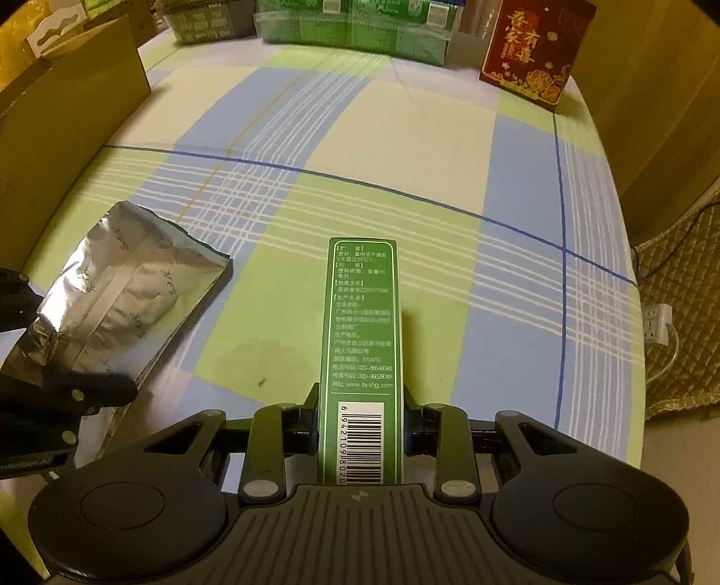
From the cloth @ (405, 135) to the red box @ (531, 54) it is 20 cm.
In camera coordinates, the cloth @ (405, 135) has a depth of 27 cm.
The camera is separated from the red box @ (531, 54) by 26 cm.
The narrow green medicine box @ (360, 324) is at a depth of 12 cm.
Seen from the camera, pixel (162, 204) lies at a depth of 24 cm.
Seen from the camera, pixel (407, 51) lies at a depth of 33 cm.
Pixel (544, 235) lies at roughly 24 cm from the camera.
